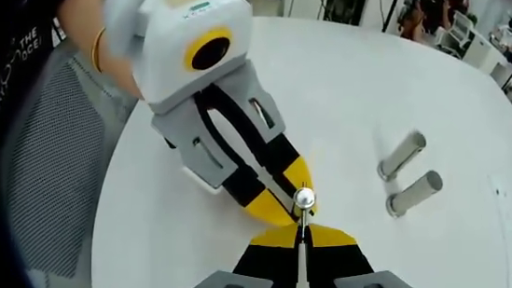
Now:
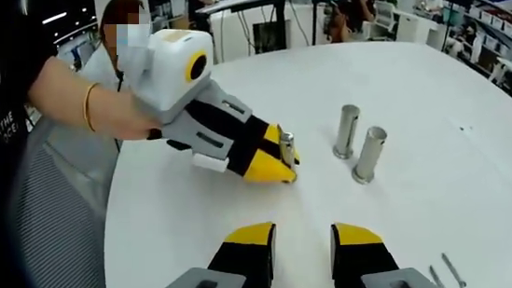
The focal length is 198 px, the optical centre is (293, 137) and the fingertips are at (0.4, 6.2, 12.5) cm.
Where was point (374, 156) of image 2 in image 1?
[419, 198]
